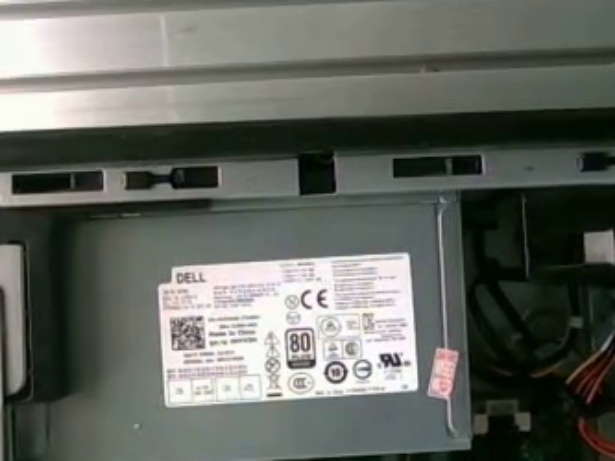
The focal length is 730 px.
(1) Judging from the image, how far is the spot at [294, 13] from the spot at [204, 255]? Report lengths in centimeters. Round it. Digits only.
Solution: 21
(2) How far away from the viewer does the spot at [56, 334] sit? Report lengths in centimeters. Round it. Digits only.
Solution: 21
(3) Find the distance between the spot at [28, 170] and the camera. Report lengths in centimeters. Round it. Digits only.
Solution: 21
(4) Between the spot at [56, 334] and the spot at [63, 87], how far is it? Report lengths in centimeters. Round it. Digits only.
Solution: 21
(5) Please compare the spot at [362, 124] and the spot at [63, 87] and say which is nearer to the camera.
Solution: spot at [362, 124]
(6) Could you work out the distance between the spot at [362, 124] and the spot at [28, 170]? Report lengths in centimeters. Round it. Digits only.
Solution: 10
(7) Please tell me the depth of the spot at [294, 13] as seen from the camera. Report lengths in centimeters. Round it. Digits only.
Solution: 39
(8) At what distance from the camera does the spot at [204, 255] appear? Report lengths in centimeters. Round it. Digits only.
Solution: 22
